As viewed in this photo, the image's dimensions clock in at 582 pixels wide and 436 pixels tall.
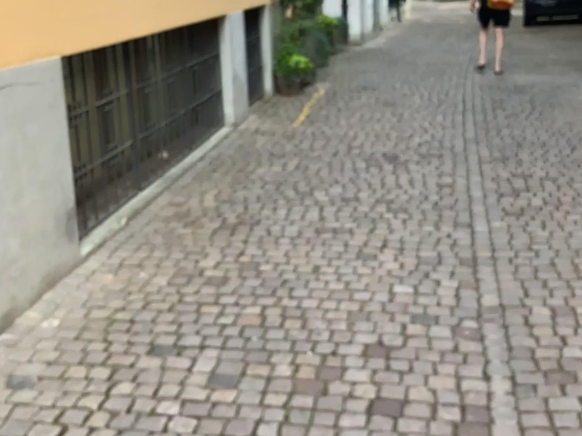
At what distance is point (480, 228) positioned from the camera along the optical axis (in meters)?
4.70

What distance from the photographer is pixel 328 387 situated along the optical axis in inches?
121

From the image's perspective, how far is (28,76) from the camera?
372 cm

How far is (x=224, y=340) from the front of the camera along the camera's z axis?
3.46m

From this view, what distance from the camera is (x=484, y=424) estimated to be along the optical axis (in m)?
2.82

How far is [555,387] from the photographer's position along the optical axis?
9.87ft

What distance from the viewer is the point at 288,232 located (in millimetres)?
4726

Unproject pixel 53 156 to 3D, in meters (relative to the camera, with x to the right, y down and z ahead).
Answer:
(-1.09, -0.28, 4.00)

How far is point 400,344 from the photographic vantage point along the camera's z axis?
11.1 feet

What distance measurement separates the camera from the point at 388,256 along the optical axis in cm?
433

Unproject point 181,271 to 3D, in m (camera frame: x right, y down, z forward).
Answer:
(-0.53, 0.26, 4.19)

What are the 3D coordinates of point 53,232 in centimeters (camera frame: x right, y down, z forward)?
(-108, 6, 401)
